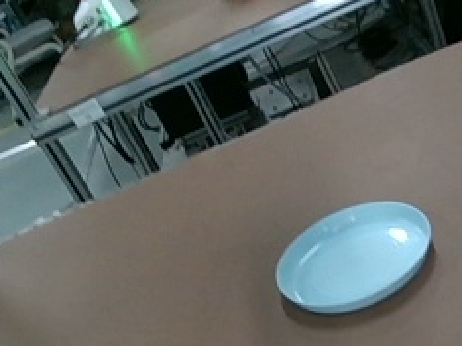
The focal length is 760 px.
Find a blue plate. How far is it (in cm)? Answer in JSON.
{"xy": [362, 254], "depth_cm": 88.8}
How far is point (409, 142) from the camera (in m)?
1.08
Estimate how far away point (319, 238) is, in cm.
93.9
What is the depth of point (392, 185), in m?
1.01
